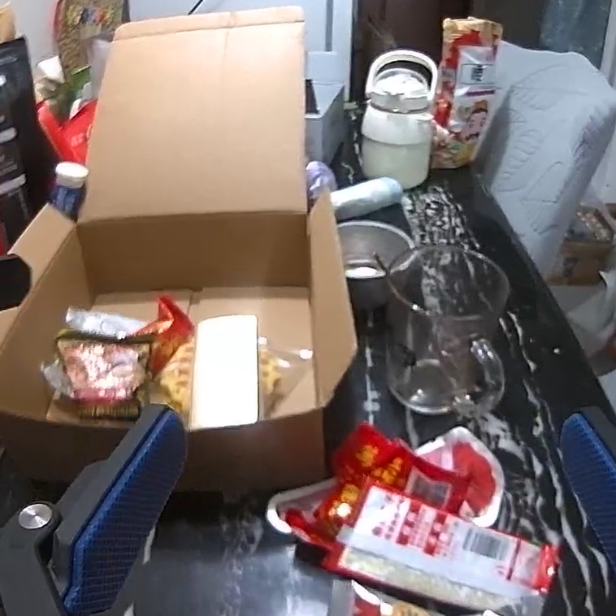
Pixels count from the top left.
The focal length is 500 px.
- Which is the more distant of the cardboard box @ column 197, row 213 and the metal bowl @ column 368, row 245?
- The metal bowl
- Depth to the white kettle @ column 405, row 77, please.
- 64.9 centimetres
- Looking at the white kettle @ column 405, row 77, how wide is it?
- 9.3 centimetres
